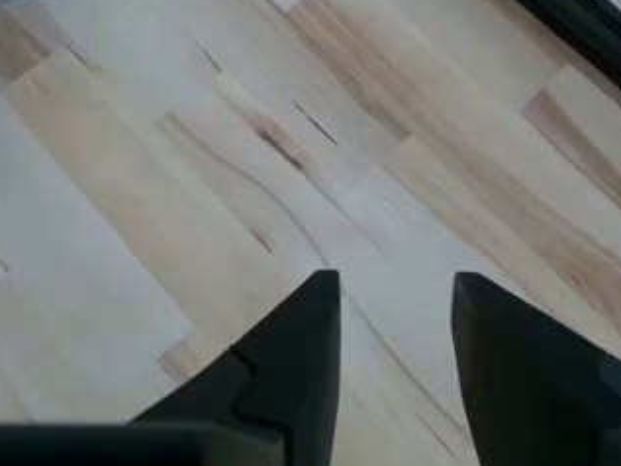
The spot at pixel column 614, row 188 is how far from the camera? A rough figure will do. Answer in a sentence.
=> It's roughly 29 cm from the lens.
What is the depth value of the spot at pixel column 128, row 49? A rough figure will do. Answer in a sentence.
=> I'd say 31 cm.
What's the camera depth reading for the spot at pixel column 608, row 335? A rough figure will do. Tell me briefly.
=> Roughly 27 cm.
Is it more than 20 cm from the camera to the spot at pixel column 140, row 233? Reply YES or NO.
=> YES.
What's the 3D distance the spot at pixel column 140, row 233 to the spot at pixel column 134, row 259? A rough figure will do. Tell me briefly.
=> Around 1 cm.
Is the gap between the camera and the spot at pixel column 134, row 259 smaller than 20 cm? Reply YES or NO.
=> NO.
is the camera less than 39 cm away from the spot at pixel column 112, row 314
Reply YES or NO.
=> YES.
How far away from the viewer does the spot at pixel column 547, row 132 sit? A rough figure will do. Answer in a sentence.
=> I'd estimate 30 cm.
